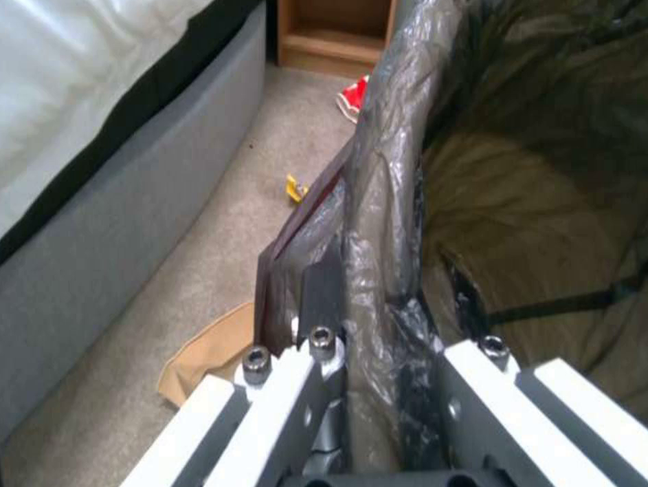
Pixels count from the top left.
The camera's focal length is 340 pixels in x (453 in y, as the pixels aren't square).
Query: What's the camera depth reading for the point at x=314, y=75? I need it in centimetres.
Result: Approximately 120.7 cm
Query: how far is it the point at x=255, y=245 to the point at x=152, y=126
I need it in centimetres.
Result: Approximately 25.0 cm
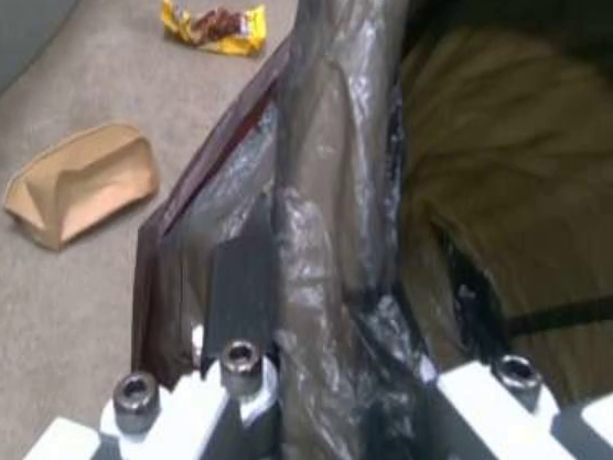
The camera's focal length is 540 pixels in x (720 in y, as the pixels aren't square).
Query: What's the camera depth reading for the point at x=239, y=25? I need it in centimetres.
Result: Approximately 91.5 cm
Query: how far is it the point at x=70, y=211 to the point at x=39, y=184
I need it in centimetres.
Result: Approximately 4.2 cm
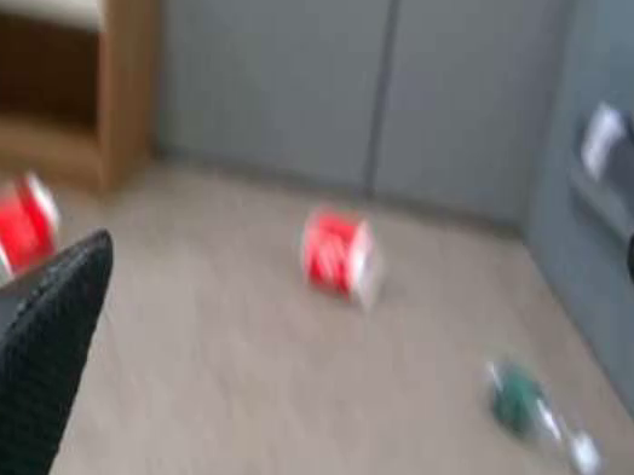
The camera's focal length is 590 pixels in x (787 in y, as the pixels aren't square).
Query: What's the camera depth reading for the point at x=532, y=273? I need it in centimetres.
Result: Approximately 126.5 cm
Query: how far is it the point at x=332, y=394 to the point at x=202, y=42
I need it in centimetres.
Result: Approximately 82.9 cm
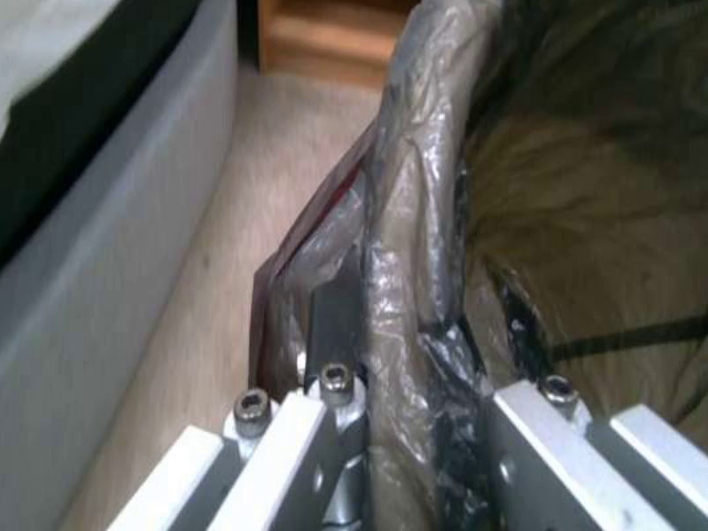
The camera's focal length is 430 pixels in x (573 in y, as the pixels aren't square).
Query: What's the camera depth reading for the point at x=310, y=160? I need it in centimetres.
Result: Approximately 75.8 cm
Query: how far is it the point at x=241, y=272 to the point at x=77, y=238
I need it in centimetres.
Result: Approximately 26.7 cm
